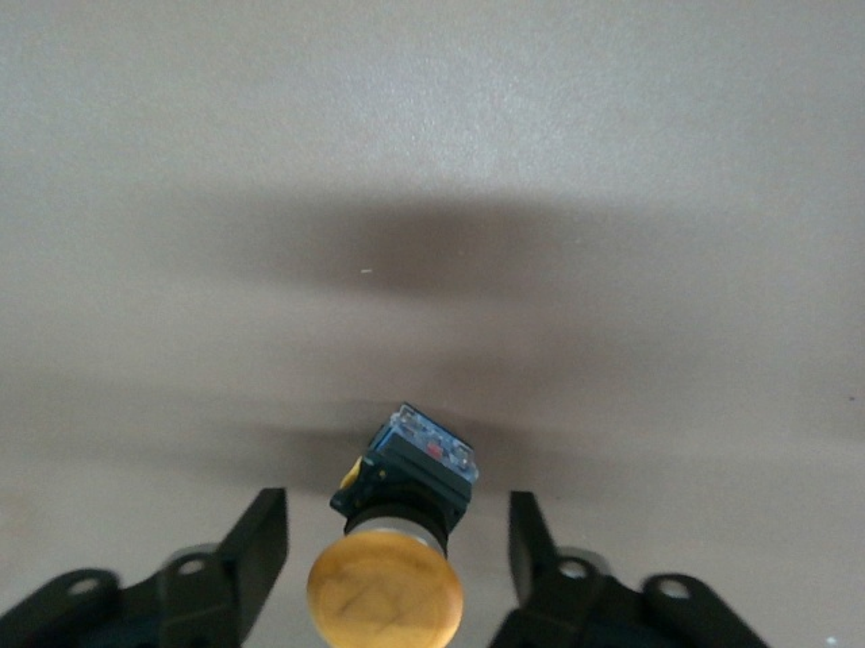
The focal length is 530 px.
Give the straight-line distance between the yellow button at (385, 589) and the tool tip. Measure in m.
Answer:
~0.040 m
